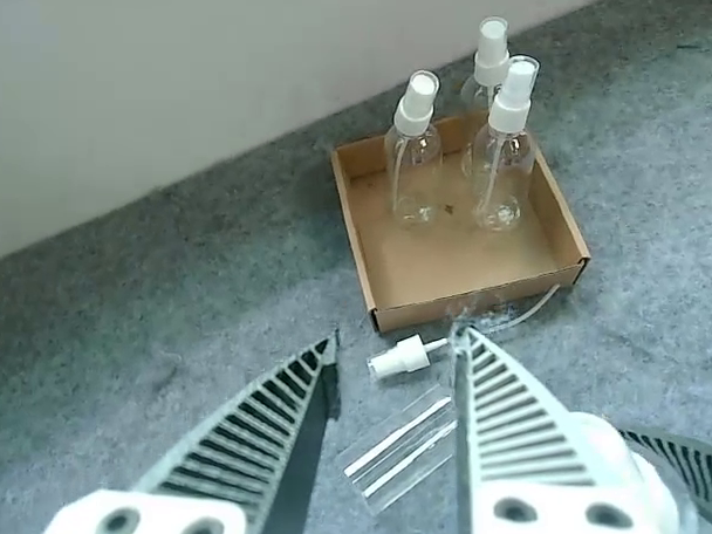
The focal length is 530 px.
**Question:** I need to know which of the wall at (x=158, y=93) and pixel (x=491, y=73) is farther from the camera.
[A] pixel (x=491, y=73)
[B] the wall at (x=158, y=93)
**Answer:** B

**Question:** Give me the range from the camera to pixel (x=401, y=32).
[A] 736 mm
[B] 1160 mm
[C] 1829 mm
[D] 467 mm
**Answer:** D

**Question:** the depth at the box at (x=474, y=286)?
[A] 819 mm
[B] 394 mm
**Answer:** B

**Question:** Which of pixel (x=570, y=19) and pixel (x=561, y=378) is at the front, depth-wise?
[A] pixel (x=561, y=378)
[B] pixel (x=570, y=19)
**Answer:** A

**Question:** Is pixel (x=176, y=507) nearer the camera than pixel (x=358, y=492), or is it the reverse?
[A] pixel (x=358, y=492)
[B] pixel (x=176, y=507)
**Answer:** B

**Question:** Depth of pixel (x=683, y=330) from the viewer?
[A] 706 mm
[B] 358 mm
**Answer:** B

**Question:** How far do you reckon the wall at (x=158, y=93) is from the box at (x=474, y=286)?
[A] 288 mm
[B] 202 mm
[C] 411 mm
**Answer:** A

